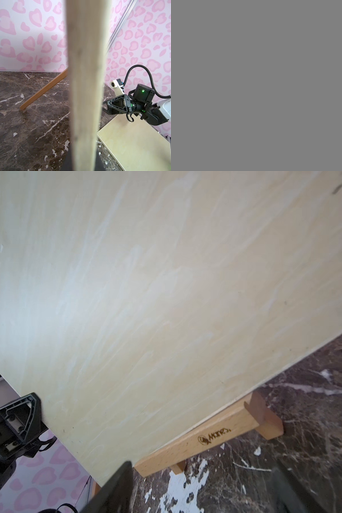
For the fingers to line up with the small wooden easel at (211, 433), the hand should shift 0.005 metres right.
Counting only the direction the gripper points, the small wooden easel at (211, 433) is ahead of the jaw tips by 0.049 metres.
